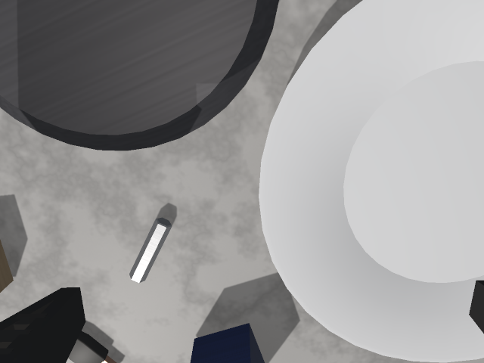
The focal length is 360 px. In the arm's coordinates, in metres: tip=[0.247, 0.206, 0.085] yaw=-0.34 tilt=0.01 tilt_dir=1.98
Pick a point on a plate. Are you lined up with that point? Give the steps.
Plate: pixel (384, 179)
Where the gripper would land: (259, 188)
Offset right in the picture ≈ 0.068 m
Offset up in the picture ≈ 0.000 m
Picture right, in the arm's axes = (cos(yaw), sin(yaw)) = (cos(-0.34), sin(-0.34)) = (0.943, -0.333)
Picture up, in the arm's axes = (-sin(yaw), cos(yaw)) = (0.333, 0.943)
Move = offset right * picture right + offset up * picture up = 0.068 * (0.943, -0.333) + 0.000 * (0.333, 0.943) = (0.064, -0.023) m
Goal = tip + move = (0.247, 0.206) + (0.064, -0.023) = (0.311, 0.183) m
Length of the move = sqrt(0.064^2 + (-0.023)^2) = 0.068 m
Lined up (within 0.02 m)? 0.068 >= 0.02, so no
